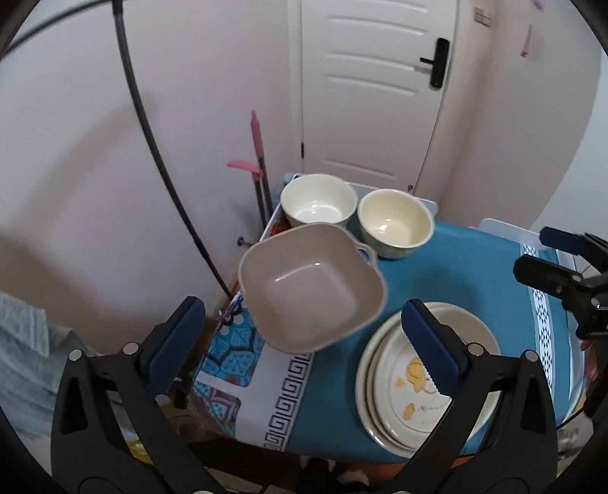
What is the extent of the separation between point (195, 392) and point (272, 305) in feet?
0.56

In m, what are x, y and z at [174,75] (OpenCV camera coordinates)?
(-0.355, -0.463, 0.467)

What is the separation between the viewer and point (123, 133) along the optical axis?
0.41m

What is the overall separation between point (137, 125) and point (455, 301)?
0.78m

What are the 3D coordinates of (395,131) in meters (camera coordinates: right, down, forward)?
(0.546, -0.629, 1.187)

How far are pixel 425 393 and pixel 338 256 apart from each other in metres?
0.24

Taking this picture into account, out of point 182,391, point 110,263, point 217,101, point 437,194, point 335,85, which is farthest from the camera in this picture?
point 437,194

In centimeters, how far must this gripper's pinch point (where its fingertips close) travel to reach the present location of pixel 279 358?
19.5

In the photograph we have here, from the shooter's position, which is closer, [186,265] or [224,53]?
[224,53]

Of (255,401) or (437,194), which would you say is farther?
(437,194)

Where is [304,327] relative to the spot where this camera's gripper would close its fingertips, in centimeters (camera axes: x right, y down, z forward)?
(0.5, 8.4, 17.4)

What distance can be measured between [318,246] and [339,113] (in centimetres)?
119.3

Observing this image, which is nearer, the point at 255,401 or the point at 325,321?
the point at 255,401

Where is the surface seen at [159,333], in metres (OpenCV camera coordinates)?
(-0.056, 0.037, 0.075)

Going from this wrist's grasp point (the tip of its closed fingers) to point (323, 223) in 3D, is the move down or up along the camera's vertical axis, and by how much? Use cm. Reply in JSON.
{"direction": "up", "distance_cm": 5.8}

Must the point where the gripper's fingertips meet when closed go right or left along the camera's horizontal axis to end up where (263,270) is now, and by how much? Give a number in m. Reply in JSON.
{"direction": "left", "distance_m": 0.054}

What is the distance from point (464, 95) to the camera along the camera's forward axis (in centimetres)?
82.3

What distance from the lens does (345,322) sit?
0.992ft

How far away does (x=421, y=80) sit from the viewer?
2.884ft

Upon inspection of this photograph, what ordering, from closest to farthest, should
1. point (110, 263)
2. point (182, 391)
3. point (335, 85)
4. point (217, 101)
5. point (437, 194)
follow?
point (182, 391) → point (110, 263) → point (217, 101) → point (335, 85) → point (437, 194)

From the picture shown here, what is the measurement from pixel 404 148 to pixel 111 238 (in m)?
1.47

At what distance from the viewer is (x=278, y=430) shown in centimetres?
21.8

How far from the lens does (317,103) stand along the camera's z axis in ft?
4.06

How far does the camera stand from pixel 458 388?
0.06 m

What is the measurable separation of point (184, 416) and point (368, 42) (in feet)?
4.78

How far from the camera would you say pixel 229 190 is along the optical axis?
37.06 inches

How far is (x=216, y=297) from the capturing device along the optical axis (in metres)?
1.09
